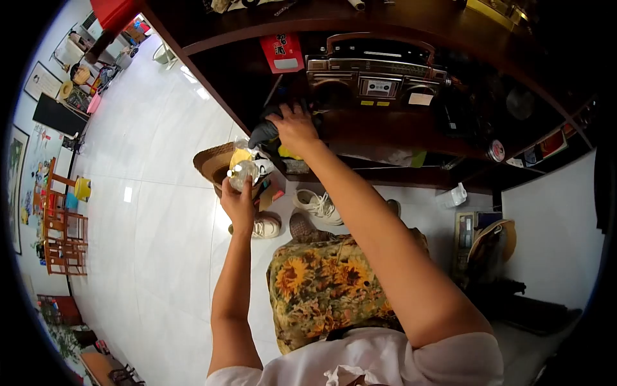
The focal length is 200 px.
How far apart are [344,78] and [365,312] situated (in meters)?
0.51

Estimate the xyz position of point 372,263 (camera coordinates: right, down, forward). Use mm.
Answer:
(96, 122, 269)

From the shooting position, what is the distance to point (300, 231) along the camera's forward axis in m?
0.86

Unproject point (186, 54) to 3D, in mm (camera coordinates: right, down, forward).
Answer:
(-183, -191, 205)

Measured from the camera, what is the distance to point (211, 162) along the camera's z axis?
0.72m

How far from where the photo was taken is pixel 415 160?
0.66 meters

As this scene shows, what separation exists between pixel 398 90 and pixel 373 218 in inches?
12.26

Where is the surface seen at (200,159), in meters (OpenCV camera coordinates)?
(-0.437, -0.094, 0.709)

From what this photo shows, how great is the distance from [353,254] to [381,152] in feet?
1.32

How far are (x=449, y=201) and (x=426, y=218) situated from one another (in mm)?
165

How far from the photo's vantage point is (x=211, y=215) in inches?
39.80

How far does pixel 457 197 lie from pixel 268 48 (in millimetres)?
892

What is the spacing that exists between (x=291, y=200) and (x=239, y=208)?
54.3 cm

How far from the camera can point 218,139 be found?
111.2 centimetres

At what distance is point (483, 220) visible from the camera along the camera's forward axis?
27.07 inches

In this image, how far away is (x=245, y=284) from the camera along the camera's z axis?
15.34 inches

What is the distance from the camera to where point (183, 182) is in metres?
1.08

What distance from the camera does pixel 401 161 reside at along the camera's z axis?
681 mm
